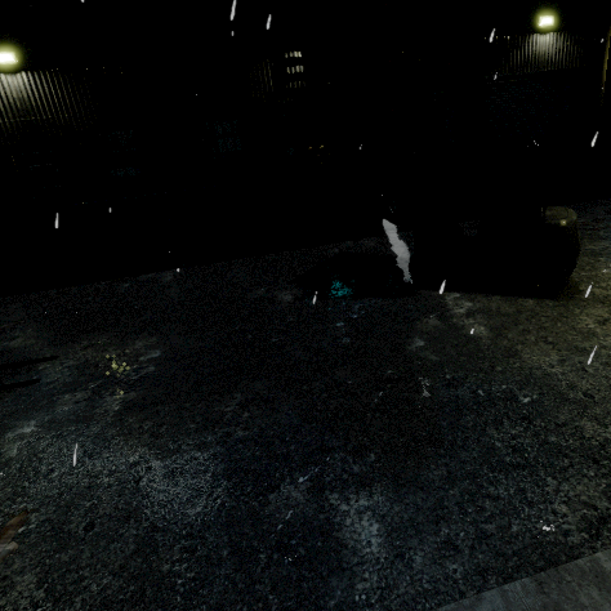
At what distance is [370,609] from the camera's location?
269 centimetres

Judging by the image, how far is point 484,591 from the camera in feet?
8.74

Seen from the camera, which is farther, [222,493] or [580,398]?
[580,398]

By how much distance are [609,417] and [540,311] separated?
2.25 meters

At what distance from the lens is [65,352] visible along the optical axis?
6582 mm

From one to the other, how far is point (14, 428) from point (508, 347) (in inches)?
229

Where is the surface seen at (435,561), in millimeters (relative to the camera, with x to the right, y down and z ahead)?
(891, 1717, 2878)

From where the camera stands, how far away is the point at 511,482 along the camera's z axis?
3.32 meters

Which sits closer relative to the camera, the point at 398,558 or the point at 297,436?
the point at 398,558

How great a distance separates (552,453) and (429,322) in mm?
2591

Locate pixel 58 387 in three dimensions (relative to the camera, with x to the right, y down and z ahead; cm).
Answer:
(-315, 102, 567)

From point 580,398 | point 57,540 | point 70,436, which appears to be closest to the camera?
point 57,540

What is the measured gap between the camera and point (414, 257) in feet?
22.3

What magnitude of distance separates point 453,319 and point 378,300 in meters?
1.32

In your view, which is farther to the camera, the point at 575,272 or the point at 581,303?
the point at 575,272

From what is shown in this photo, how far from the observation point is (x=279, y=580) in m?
2.95

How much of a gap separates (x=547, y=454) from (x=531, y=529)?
784 millimetres

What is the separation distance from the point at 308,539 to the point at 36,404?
13.1ft

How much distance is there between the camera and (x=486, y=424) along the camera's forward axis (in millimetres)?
3921

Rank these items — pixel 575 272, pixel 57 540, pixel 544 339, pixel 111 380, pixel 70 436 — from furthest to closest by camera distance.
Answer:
pixel 575 272 > pixel 111 380 > pixel 544 339 > pixel 70 436 > pixel 57 540

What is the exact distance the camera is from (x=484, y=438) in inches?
148

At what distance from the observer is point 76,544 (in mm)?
3471

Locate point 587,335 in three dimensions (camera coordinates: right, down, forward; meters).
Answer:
(3.57, 0.37, 5.01)
